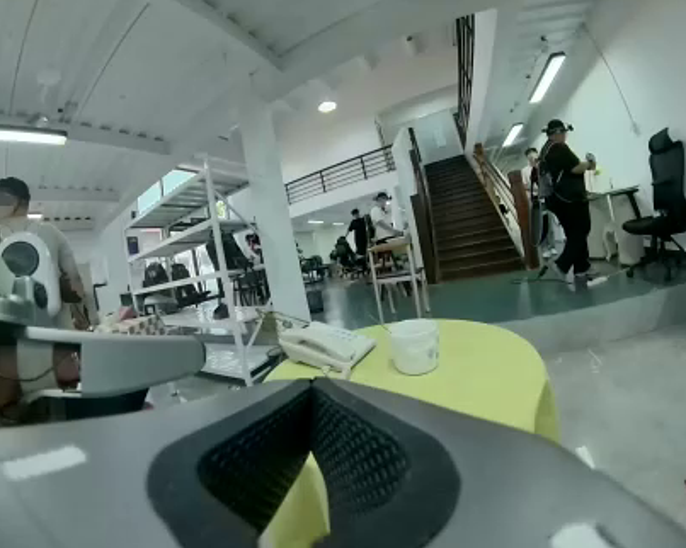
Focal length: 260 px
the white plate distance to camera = not in the image
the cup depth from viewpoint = 0.47 metres
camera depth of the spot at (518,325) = 1.65 metres
